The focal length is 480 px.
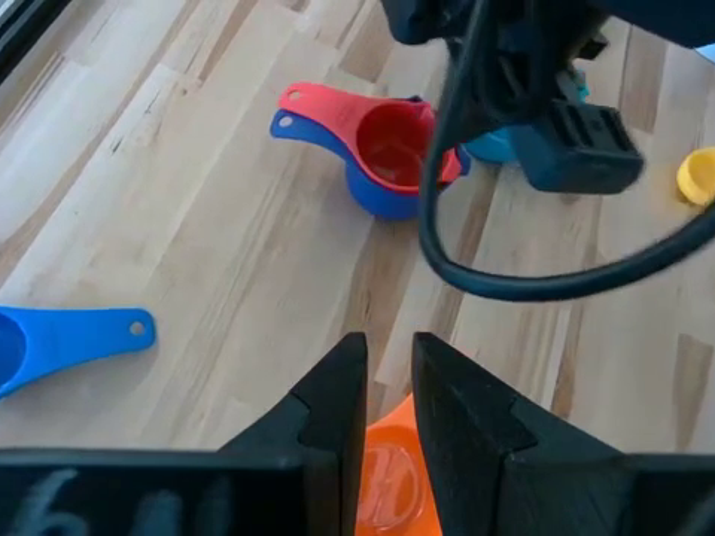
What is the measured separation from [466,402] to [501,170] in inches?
15.23

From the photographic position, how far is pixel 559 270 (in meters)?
0.404

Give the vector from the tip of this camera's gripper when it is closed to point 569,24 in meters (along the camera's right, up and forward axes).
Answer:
(0.081, 0.123, 0.095)

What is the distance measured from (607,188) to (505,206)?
0.695ft

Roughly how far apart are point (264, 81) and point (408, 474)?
33.9cm

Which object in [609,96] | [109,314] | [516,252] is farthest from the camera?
[609,96]

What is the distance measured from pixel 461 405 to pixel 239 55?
427mm

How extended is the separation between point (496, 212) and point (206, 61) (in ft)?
0.929

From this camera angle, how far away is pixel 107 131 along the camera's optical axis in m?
0.381

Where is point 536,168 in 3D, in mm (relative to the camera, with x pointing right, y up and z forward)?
(71, 40, 194)

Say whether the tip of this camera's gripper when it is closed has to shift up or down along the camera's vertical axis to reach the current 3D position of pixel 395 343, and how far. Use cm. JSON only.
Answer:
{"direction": "down", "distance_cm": 3.6}

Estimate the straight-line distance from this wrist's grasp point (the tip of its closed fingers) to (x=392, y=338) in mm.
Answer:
255

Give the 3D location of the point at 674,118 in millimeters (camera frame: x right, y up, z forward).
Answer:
(315, 149, 482)

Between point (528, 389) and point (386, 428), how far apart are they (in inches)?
4.55

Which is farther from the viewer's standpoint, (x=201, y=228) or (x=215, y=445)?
(x=201, y=228)

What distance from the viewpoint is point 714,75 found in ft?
1.682

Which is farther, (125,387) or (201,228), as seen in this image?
(201,228)

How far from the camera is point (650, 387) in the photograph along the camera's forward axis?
0.381 meters

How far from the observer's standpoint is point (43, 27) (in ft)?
1.314

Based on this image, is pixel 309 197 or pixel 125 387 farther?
pixel 309 197

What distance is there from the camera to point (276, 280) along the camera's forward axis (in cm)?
36.2

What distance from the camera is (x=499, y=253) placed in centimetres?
40.0

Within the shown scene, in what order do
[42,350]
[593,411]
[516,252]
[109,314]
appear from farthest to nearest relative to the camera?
[516,252] > [593,411] > [109,314] > [42,350]

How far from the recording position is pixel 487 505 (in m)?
0.064

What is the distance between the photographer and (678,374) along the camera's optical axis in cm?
38.9

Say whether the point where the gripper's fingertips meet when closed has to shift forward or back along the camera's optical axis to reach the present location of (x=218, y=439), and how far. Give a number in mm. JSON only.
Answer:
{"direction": "forward", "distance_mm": 209}

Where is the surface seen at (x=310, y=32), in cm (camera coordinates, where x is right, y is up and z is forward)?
(-4.4, 21.9, 44.7)
